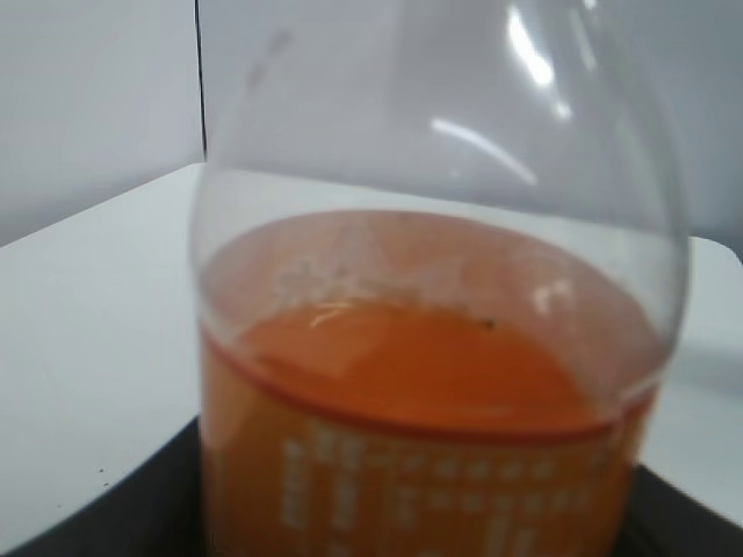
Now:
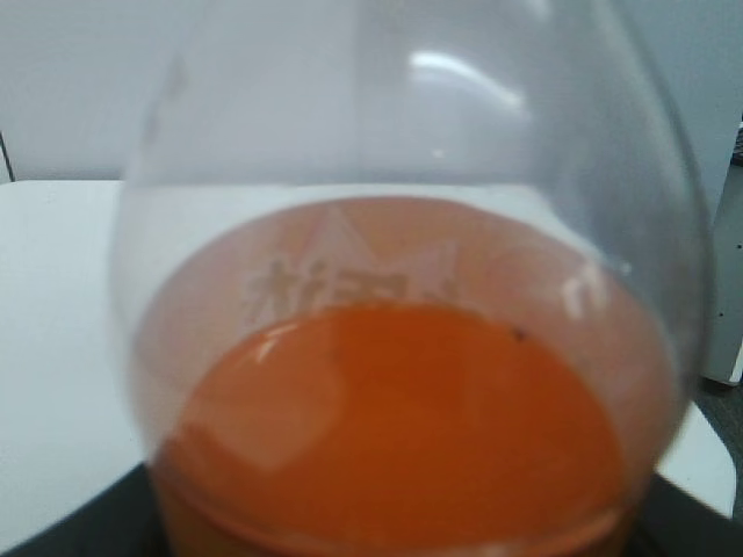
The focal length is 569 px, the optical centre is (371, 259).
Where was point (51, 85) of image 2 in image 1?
[259, 82]
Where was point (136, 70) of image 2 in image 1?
[334, 77]
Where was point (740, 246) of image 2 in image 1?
out of view
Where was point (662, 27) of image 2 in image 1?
out of view
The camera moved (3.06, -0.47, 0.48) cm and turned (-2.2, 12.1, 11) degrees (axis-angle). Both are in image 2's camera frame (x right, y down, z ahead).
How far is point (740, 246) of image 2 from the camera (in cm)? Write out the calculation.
Same point in image 1: out of view, so can't triangulate
Depth ≈ 89.3 cm
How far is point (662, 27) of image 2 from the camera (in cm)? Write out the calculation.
Same point in image 1: out of view, so can't triangulate
Depth ≈ 53.8 cm
